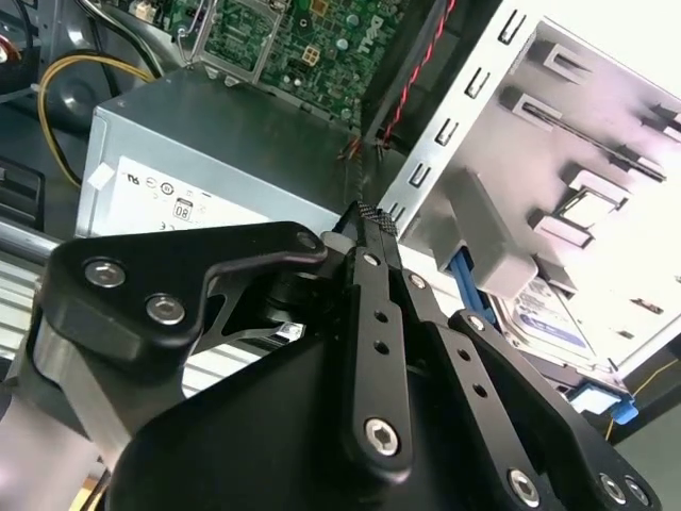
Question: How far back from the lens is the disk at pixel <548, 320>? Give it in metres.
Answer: 0.317 m.

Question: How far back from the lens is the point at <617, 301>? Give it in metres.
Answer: 0.439 m.

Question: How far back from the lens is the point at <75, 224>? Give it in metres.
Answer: 0.245 m.

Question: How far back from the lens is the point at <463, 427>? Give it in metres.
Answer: 0.075 m.

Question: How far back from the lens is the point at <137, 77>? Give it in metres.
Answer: 0.328 m.

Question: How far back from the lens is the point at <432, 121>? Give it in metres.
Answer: 0.176 m.

